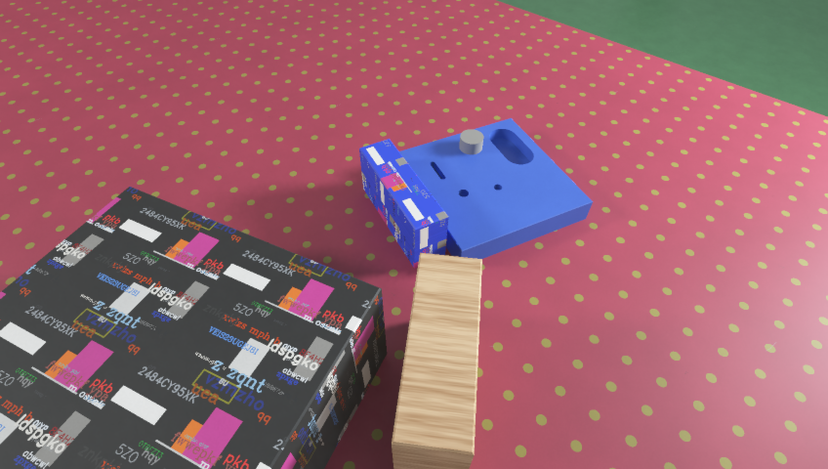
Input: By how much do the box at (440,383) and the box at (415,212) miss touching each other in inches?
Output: 1.4 in
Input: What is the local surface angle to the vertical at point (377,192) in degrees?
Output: 0 deg
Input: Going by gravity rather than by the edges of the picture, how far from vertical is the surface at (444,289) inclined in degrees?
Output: 90 deg
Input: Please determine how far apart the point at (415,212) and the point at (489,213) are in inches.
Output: 2.2 in
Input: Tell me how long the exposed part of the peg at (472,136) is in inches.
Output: 0.4 in
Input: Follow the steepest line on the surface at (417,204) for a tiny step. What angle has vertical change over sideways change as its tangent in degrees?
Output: 0 deg
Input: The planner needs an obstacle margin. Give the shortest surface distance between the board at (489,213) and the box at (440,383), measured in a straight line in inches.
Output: 1.6 in
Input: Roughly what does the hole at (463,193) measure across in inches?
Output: 0.3 in
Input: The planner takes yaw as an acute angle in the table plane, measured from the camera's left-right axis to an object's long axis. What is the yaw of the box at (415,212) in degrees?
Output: 63 deg
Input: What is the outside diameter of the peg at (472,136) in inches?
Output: 0.7 in
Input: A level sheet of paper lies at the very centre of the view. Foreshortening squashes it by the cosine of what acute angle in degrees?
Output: 40 deg
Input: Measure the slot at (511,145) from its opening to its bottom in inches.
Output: 0.4 in
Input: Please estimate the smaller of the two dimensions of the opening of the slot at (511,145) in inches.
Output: 0.9 in
